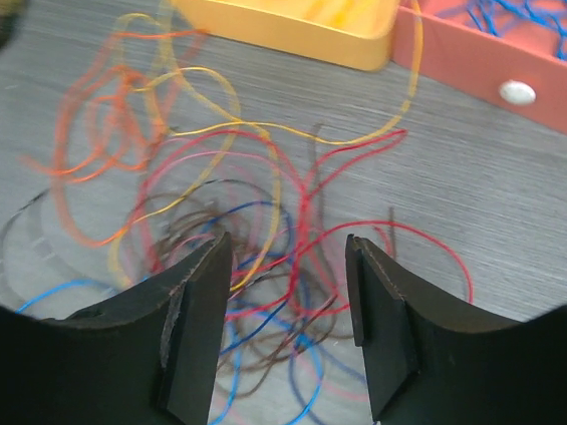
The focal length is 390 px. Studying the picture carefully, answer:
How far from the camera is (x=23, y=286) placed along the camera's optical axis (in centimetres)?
34.2

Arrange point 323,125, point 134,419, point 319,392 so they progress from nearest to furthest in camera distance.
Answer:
point 134,419
point 319,392
point 323,125

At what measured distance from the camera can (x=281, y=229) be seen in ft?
0.98

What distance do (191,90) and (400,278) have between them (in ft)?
0.95

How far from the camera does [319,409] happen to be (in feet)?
0.91

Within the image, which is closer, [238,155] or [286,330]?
[286,330]

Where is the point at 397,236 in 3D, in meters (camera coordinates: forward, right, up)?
(0.283, 0.083, -0.017)

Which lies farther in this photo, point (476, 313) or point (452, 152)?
point (452, 152)

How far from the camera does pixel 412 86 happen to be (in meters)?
0.30

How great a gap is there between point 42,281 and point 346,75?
0.31 meters

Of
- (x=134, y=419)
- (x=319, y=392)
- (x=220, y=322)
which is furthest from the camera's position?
(x=319, y=392)

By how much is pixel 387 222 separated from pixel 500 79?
0.12 meters

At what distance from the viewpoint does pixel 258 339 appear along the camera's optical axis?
0.29 metres

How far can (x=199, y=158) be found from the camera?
325mm

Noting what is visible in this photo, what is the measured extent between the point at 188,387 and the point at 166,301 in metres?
0.03

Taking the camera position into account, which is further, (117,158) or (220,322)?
(117,158)

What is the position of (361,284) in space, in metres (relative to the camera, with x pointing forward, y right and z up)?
(0.129, 0.026, -0.024)

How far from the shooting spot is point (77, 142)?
354 mm

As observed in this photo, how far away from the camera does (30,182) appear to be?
14.06 inches

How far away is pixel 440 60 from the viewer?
0.27m

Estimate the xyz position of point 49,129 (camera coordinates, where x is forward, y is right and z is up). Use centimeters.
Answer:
(36.2, -21.4, 7.6)

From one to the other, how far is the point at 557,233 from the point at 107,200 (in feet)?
1.14

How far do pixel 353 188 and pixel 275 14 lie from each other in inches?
5.32
